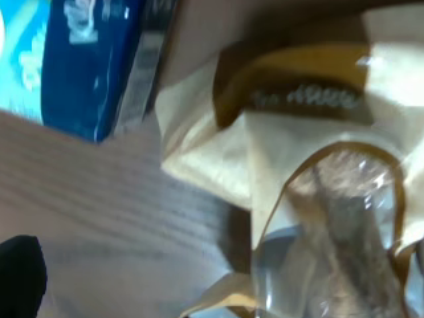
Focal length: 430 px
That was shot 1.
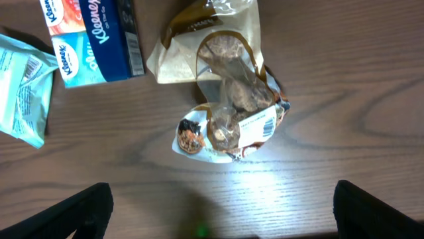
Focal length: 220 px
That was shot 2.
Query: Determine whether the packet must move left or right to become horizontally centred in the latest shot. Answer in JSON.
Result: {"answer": "right"}
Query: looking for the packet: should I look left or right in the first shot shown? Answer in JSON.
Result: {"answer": "right"}
